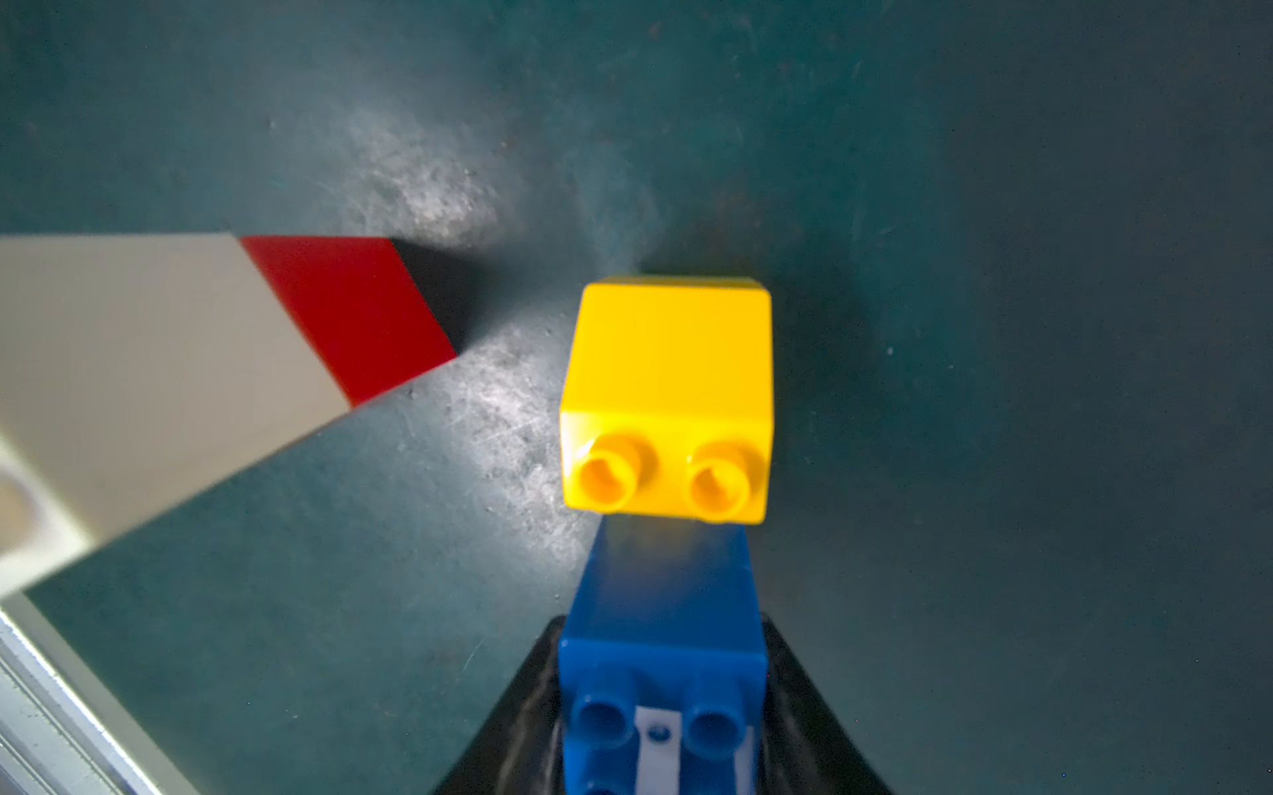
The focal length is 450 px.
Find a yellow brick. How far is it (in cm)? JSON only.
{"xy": [669, 379], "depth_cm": 7.9}
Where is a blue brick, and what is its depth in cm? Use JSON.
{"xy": [660, 638], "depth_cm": 6.8}
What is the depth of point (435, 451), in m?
0.128
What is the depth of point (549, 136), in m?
0.105
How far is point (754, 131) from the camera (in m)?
0.102
